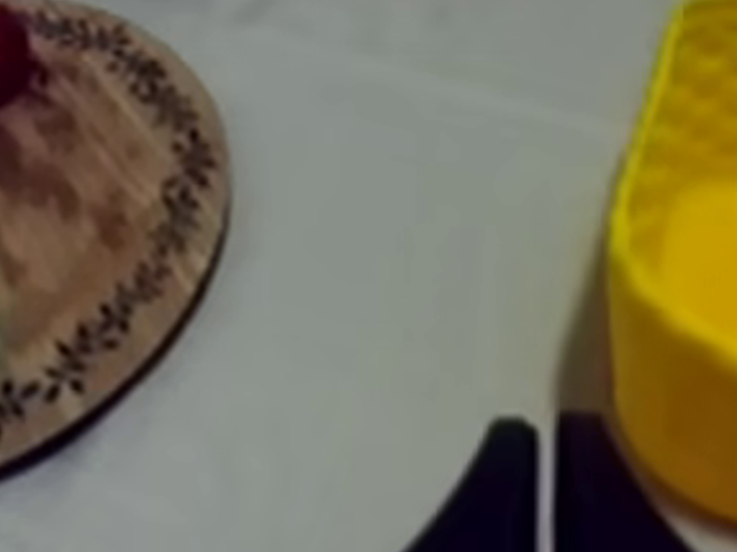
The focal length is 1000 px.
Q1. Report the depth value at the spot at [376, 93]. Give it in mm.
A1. ~490 millimetres

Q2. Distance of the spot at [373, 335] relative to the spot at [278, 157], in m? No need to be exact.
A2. ~0.11 metres

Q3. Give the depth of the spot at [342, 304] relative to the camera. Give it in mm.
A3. ~404 millimetres

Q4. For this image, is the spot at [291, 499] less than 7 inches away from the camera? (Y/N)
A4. N

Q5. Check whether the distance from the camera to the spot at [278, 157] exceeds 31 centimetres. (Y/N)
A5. Y

